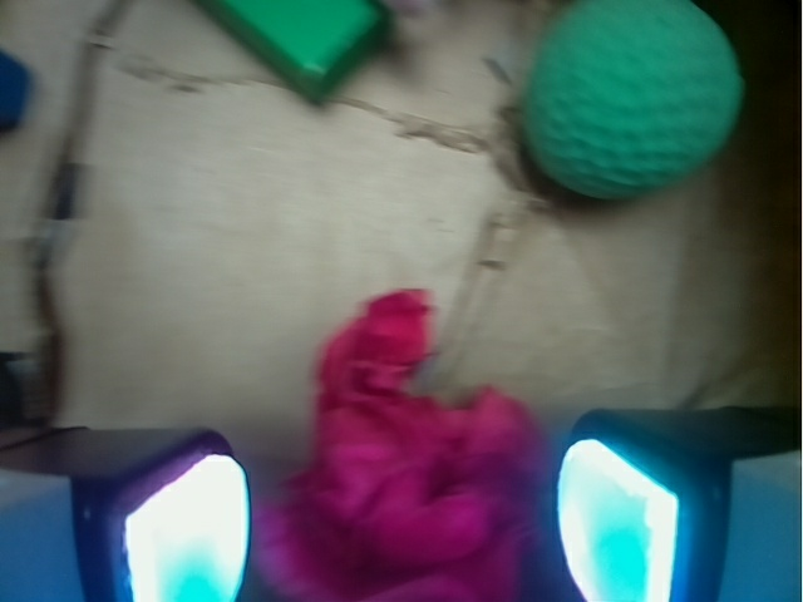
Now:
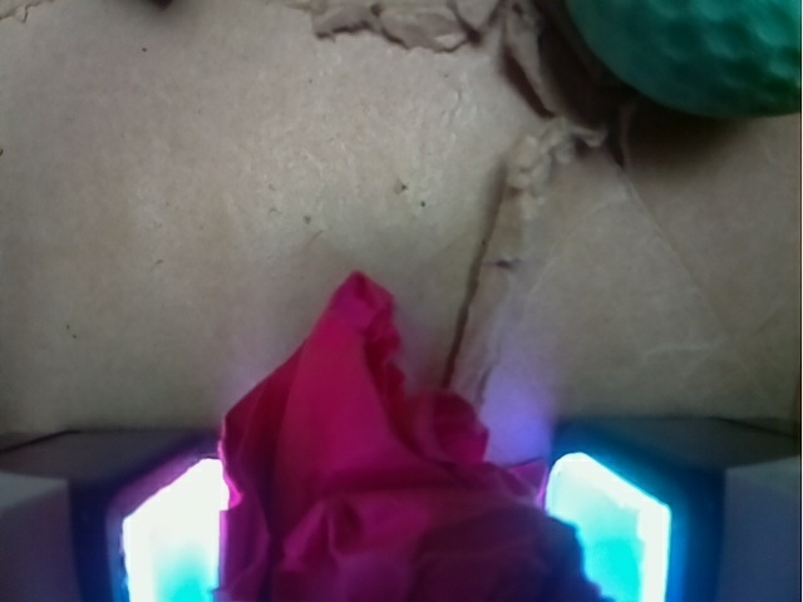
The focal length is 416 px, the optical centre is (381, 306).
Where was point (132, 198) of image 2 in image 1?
[287, 208]
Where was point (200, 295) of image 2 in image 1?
[317, 266]
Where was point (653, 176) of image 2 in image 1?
[576, 227]
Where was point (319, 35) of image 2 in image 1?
[401, 135]
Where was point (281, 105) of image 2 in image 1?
[377, 170]
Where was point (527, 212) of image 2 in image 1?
[503, 237]
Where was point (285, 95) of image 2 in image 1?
[379, 165]
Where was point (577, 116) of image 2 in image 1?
[535, 191]
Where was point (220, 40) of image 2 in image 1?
[347, 131]
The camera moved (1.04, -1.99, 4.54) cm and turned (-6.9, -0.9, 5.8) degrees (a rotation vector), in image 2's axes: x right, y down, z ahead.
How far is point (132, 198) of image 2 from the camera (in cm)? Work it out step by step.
In image 1: (287, 208)
Lens distortion: too large to triangulate
Depth by eye: about 5.8 cm
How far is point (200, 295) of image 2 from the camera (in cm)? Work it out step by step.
In image 1: (317, 266)
Lens distortion: small
With the camera's turn undone = (317, 266) rotated by (6.9, 0.9, -5.8) degrees = (316, 221)
Parallax in x = 316 - 200 = 116 px
Pixels from centre = 316 - 381 = -65 px
Depth = (focal length * move right - pixels from centre * move ahead) / parallax = (416 * 1.04 - (-65) * 4.54) / 116 = (432.64 - (-295.1)) / 116 = 727.74 / 116 = 6.3 cm
